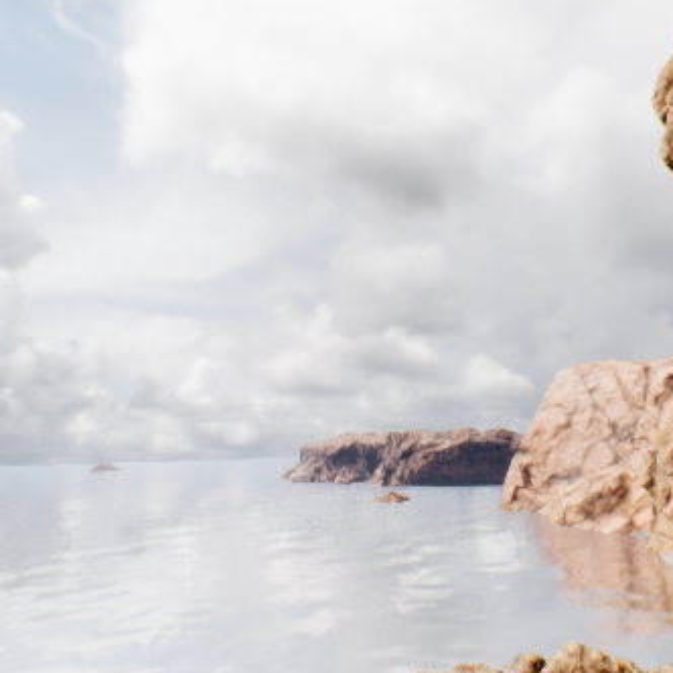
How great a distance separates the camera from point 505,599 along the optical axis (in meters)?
57.6

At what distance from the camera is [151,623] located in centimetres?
5405

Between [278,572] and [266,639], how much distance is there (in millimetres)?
23898

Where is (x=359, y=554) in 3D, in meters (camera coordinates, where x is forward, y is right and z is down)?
(81.42, 3.07, 25.68)

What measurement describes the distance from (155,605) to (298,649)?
19.2 m

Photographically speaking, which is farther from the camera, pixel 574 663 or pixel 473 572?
pixel 473 572

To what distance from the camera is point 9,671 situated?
144 ft

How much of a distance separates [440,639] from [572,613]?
1241cm

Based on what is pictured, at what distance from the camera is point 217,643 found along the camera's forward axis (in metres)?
48.1

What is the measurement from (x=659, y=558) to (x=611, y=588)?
17185 millimetres

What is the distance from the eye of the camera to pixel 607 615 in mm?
51674

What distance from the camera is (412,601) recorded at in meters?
58.1

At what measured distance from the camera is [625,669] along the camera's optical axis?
34899mm

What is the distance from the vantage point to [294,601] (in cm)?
5930

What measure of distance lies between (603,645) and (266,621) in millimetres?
24710

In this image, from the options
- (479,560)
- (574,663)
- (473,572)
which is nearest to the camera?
(574,663)

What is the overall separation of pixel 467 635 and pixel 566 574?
23217 millimetres

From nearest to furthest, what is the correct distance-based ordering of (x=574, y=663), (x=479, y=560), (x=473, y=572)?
(x=574, y=663)
(x=473, y=572)
(x=479, y=560)

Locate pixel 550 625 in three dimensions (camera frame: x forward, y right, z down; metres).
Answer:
(49.50, 15.83, 20.78)

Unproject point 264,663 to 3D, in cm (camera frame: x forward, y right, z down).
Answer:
(4356, -440, 2032)

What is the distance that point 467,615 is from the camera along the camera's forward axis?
53081mm
